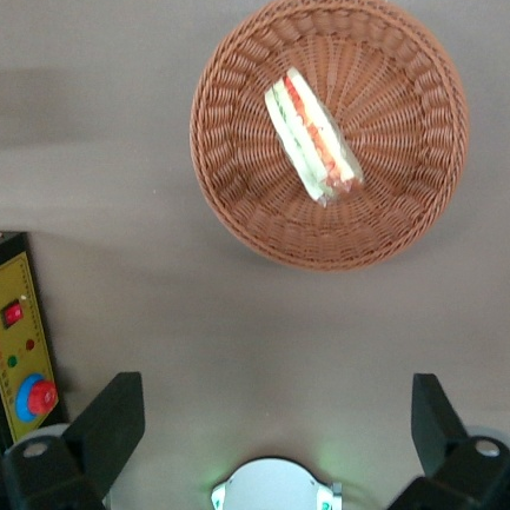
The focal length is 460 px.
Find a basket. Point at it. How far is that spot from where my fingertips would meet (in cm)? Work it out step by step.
Where the fingertips would meet: at (281, 379), depth ~ 16.3 cm
Basket: at (371, 61), depth ~ 49.7 cm
Forward = object depth - fingertip depth = 49.7 - 16.3 = 33.4 cm
Right of the fingertips ~ 7.3 cm
Down from the fingertips ~ -23.9 cm
Total distance = sqrt(forward**2 + right**2 + down**2) = sqrt(33.4**2 + 7.3**2 + (-23.9)**2) = 41.7 cm
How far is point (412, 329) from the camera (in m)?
0.62
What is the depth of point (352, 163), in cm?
43.8
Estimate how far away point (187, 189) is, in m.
0.56
